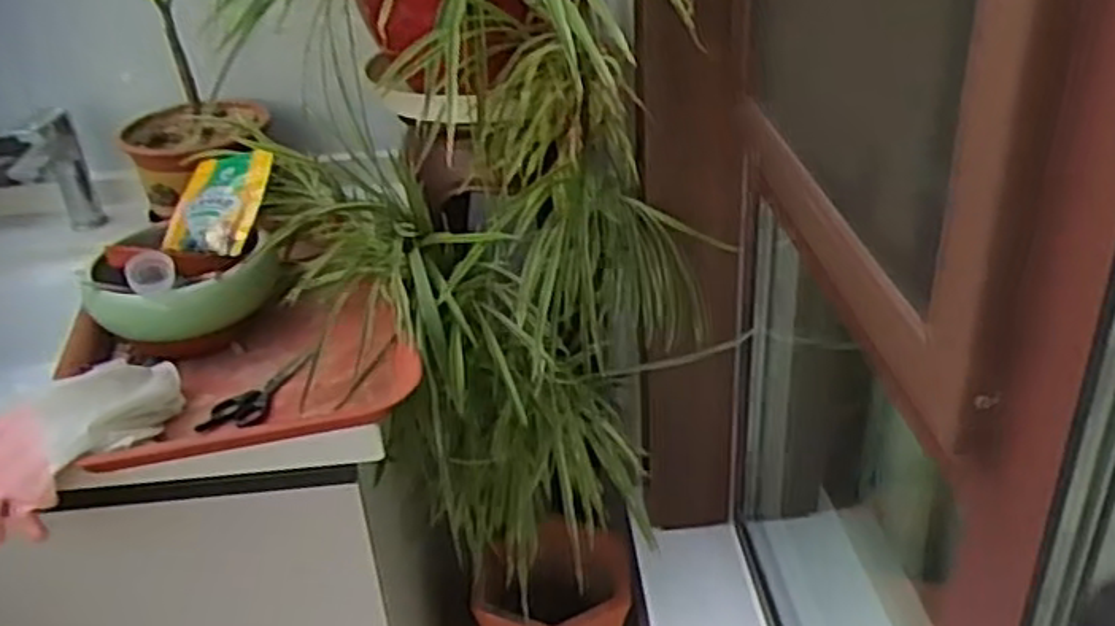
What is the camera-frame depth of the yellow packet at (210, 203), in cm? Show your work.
Edges: (162, 249), (272, 153)
Real span parallel to the image plane ≈ 17.6 cm
Apparent span = √((272 - 162)² + (249 - 153)²) = 146 px
Focal length ≈ 980 px
Distance = focal length · real span / apparent span = 980 · 17.6 / 146 = 118.1 cm
